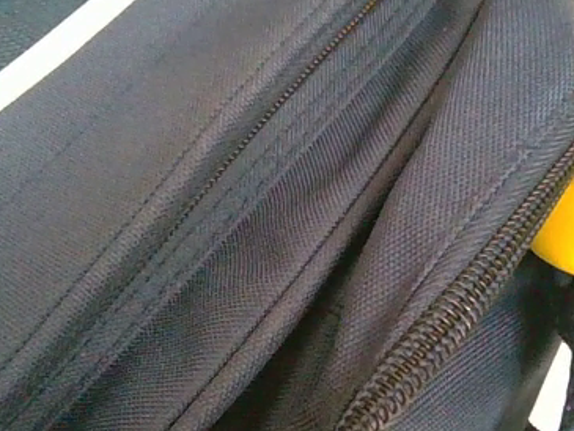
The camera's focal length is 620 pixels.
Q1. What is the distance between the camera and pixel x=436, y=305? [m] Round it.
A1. Approx. 0.09 m

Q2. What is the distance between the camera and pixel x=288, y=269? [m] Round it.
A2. Approx. 0.12 m

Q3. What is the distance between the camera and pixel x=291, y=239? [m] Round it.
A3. Approx. 0.13 m

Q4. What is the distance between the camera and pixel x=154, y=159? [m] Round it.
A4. Approx. 0.13 m

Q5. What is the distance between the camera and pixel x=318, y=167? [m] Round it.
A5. Approx. 0.13 m

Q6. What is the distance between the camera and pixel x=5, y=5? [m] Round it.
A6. Approx. 0.16 m

